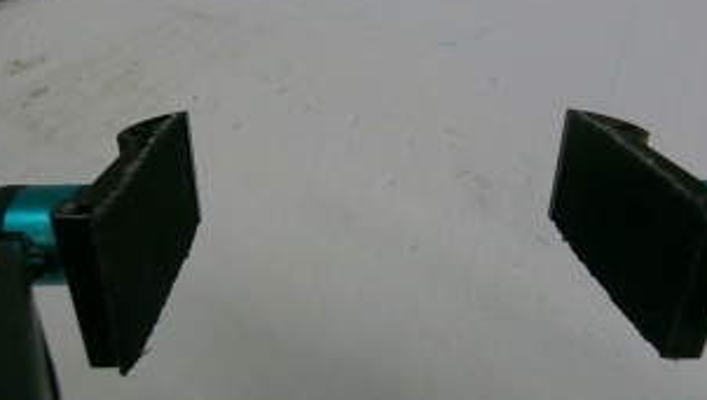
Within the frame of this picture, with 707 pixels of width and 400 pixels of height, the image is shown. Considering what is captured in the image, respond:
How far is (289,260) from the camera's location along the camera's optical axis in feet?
0.634

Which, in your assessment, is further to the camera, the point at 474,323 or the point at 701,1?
the point at 701,1

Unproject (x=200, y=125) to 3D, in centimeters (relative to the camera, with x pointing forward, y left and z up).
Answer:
(24.0, 7.4, 3.6)

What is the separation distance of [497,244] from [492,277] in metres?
0.015

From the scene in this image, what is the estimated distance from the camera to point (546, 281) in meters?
0.189

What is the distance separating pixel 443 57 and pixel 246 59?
0.108 metres

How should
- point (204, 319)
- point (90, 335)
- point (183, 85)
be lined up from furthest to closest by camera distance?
point (183, 85)
point (204, 319)
point (90, 335)

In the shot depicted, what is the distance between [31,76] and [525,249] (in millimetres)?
263

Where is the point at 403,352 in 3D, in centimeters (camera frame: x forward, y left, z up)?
(17.2, -1.6, -5.0)

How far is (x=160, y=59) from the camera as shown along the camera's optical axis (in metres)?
0.274

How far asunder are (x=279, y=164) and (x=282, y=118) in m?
0.032

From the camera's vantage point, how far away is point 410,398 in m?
0.163

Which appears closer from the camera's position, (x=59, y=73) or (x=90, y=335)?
(x=90, y=335)

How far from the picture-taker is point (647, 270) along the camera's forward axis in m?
0.084

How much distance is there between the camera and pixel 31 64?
0.270m

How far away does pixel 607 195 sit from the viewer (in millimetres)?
93

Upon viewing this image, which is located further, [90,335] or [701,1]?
[701,1]

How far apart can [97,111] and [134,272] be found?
0.651 ft

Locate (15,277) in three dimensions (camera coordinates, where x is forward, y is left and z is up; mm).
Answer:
(63, 43, -10)

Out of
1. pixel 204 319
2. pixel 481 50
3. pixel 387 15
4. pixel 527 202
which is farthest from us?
pixel 387 15

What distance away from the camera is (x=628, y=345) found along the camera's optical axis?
0.573 feet

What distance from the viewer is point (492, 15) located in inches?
12.01

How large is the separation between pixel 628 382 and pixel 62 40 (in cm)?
32.1
